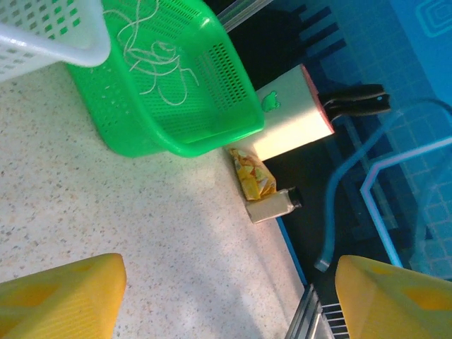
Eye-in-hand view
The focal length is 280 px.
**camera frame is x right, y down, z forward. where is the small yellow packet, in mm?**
[63, 25, 537]

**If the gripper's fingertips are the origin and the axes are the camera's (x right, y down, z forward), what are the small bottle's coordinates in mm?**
[108, 27, 429]

